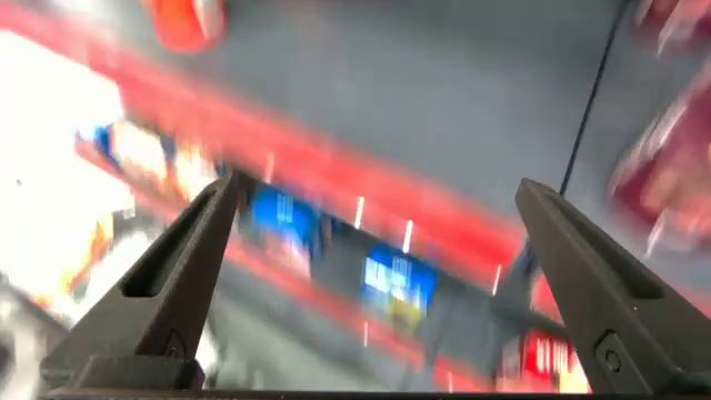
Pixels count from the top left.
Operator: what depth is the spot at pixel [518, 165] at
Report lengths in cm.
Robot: The camera is 23.2 cm from the spot at pixel [518, 165].
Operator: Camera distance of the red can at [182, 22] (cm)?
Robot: The depth is 29.5 cm.
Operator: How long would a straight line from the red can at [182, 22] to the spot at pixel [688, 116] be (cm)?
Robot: 33.6 cm or so.
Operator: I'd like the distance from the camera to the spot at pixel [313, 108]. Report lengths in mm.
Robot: Maybe 262 mm.
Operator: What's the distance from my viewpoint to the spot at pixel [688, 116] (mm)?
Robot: That's 160 mm.
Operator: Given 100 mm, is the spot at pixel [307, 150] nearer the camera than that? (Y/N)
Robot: N
